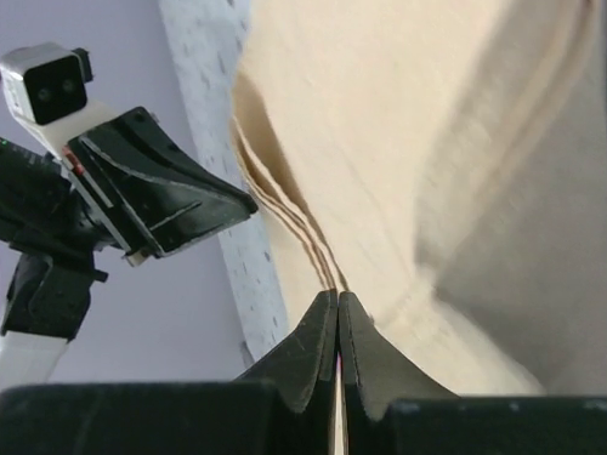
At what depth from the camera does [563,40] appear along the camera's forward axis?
0.096m

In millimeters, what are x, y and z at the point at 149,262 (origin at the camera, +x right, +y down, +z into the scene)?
(-260, 60, 834)

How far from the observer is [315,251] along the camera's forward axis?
0.293 m

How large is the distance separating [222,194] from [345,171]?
0.390 ft

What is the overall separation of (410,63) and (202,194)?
0.665 feet

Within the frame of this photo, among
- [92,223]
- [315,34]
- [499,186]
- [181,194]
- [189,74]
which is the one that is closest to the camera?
[499,186]

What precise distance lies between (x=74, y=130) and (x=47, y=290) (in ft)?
0.477

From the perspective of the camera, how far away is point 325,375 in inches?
3.25

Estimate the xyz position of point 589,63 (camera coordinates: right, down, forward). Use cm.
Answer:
(5.9, -3.4, 9.4)

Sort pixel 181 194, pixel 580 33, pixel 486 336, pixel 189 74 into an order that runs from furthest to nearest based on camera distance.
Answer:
pixel 189 74 → pixel 181 194 → pixel 486 336 → pixel 580 33

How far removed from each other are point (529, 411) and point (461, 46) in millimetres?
114

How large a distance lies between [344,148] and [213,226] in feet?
0.484

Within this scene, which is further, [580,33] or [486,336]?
[486,336]

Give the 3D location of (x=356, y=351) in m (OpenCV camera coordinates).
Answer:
(0.010, 0.024, 0.092)

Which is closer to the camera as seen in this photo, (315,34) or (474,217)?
(474,217)

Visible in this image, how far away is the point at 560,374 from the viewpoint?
12.5 cm

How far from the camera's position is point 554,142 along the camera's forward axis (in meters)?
0.106

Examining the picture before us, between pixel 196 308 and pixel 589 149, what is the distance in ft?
2.799

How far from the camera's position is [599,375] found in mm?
114

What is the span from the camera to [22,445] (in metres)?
0.032

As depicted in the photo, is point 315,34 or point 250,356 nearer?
point 315,34

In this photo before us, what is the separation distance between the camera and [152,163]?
0.333 meters

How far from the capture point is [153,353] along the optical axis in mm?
898
